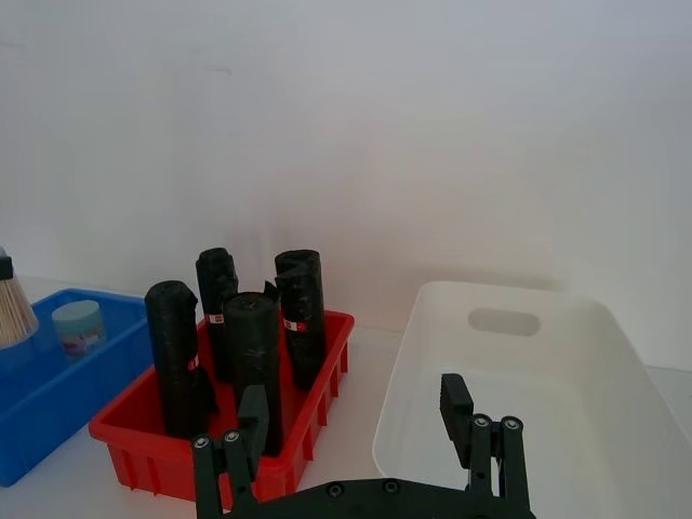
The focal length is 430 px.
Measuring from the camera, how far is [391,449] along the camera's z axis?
34.9 centimetres

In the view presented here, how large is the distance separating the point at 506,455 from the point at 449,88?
439 millimetres

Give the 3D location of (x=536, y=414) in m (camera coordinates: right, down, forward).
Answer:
(0.204, 0.164, 0.448)

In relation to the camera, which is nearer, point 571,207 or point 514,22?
point 514,22

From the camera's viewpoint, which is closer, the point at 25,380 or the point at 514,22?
the point at 514,22

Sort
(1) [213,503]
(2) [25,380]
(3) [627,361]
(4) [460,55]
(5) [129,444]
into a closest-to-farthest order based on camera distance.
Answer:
(1) [213,503]
(5) [129,444]
(3) [627,361]
(4) [460,55]
(2) [25,380]

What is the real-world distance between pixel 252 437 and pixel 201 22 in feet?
1.801

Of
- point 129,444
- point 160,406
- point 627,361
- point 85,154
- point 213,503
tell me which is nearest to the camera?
point 213,503

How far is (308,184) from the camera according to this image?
57.3 cm

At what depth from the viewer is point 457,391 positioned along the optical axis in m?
0.152

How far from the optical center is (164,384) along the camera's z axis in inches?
15.12

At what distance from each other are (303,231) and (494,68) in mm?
312

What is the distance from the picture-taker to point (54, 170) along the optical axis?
678 millimetres

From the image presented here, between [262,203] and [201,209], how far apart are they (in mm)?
101

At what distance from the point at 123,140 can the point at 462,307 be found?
0.533 metres

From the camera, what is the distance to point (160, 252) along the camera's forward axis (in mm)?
685

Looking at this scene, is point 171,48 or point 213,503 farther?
point 171,48

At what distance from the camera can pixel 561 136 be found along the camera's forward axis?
466mm

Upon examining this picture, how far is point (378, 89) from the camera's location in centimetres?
50.3

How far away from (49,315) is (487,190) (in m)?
0.585

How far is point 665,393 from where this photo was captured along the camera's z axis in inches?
19.18

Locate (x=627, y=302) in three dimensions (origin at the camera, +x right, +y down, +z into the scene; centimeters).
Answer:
(34.3, 5.1, 51.1)

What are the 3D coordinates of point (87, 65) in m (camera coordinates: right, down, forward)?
(-0.363, -0.275, 0.595)
